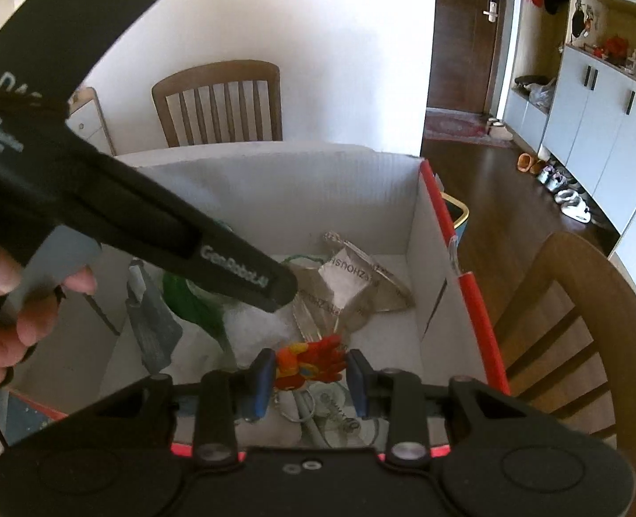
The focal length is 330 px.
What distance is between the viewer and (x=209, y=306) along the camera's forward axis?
0.246 m

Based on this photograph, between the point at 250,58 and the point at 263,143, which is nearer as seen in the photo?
the point at 263,143

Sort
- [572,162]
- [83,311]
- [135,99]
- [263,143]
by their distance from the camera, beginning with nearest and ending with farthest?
1. [83,311]
2. [263,143]
3. [135,99]
4. [572,162]

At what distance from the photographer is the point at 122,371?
236 millimetres

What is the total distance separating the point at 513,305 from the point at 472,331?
35.4cm

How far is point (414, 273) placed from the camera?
279mm

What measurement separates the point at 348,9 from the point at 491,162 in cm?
163.7

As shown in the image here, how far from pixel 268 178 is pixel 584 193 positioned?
2.193 meters

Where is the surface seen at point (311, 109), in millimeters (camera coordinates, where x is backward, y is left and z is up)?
(-1144, 22, 558)

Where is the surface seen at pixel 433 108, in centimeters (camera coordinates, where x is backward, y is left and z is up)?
(-258.2, -101.9, 133.9)

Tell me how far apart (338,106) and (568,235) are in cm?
99.2

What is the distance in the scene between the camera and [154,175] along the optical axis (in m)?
0.262

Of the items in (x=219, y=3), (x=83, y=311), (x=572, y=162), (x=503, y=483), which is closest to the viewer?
(x=503, y=483)

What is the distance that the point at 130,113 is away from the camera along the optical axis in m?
1.098

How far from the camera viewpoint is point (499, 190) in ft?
5.851

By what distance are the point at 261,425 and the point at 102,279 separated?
18.3 centimetres

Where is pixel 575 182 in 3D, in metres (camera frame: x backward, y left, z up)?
(-1.652, -1.713, 0.533)

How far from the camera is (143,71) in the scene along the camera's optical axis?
97.9 centimetres

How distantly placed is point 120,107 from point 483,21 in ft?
8.974

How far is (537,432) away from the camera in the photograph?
2.08 inches

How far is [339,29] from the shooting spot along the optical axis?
0.918 m

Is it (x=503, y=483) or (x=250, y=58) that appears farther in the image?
(x=250, y=58)

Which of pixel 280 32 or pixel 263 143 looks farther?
pixel 280 32
